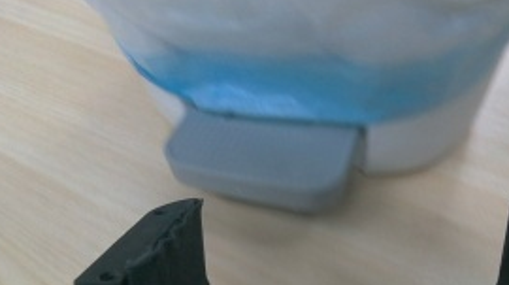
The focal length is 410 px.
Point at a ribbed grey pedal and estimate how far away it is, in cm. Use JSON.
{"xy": [268, 163], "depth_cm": 14.3}
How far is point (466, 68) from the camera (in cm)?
13.1
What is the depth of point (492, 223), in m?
0.166
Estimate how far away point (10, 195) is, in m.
0.175
